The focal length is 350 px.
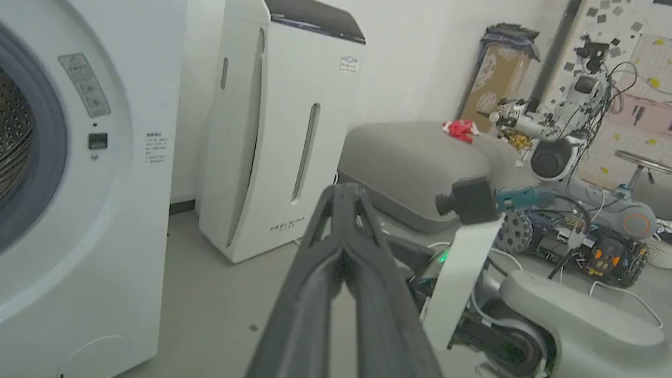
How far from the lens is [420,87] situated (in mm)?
1959

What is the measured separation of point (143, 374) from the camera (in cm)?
67.8

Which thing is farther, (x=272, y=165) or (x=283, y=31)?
(x=272, y=165)

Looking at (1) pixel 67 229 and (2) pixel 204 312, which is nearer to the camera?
(1) pixel 67 229

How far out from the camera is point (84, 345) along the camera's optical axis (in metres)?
0.56

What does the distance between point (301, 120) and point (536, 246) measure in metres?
1.17

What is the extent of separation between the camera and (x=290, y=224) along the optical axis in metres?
1.11

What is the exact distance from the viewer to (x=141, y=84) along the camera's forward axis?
1.455ft

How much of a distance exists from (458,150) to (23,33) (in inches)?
57.37

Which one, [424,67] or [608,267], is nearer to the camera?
[608,267]

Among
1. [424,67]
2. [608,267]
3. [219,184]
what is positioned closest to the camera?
[219,184]

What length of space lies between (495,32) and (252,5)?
206.4cm

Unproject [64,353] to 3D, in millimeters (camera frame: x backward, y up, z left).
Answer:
(-543, -258, 425)

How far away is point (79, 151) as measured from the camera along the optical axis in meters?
0.45

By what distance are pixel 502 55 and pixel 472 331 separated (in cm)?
251.5

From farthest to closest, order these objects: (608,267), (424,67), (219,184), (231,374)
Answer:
1. (424,67)
2. (608,267)
3. (219,184)
4. (231,374)

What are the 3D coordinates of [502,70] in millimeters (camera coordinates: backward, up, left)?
(-2294, 821, -1157)

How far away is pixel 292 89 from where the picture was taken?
84.4 cm

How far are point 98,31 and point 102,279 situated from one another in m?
0.36

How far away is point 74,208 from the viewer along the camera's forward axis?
1.547ft

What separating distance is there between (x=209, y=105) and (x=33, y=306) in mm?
743

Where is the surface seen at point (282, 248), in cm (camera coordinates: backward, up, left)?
(-115.3, -19.6, 18.0)

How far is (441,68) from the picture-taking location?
2.02 metres
